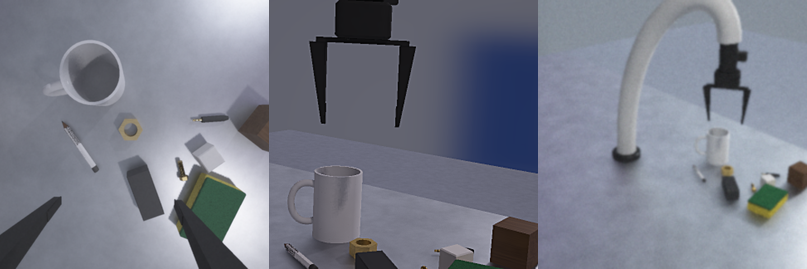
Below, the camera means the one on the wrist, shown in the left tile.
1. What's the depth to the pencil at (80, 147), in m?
Roughly 0.324 m.
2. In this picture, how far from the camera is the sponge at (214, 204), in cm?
31.8 cm from the camera.
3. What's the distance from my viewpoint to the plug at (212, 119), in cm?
The depth is 32.2 cm.
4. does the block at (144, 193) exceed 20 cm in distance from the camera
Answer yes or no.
yes
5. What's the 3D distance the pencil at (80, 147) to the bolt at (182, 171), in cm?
Estimated: 16.5 cm.
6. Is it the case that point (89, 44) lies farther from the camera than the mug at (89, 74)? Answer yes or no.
no
